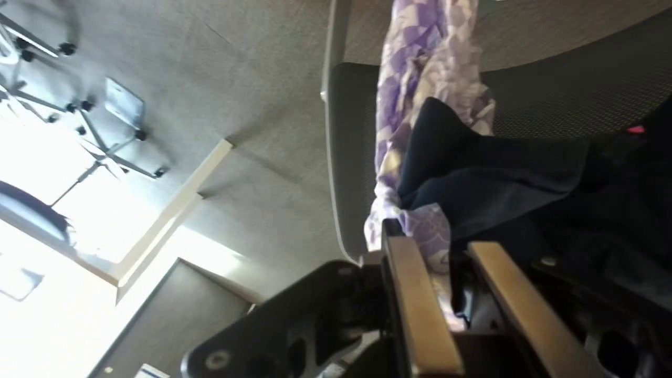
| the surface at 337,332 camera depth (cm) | 12.0 |
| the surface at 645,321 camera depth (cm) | 9.5 |
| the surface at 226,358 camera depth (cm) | 7.9 |
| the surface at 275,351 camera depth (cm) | 8.4 |
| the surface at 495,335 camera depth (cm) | 9.2 |
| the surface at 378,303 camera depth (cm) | 12.0 |
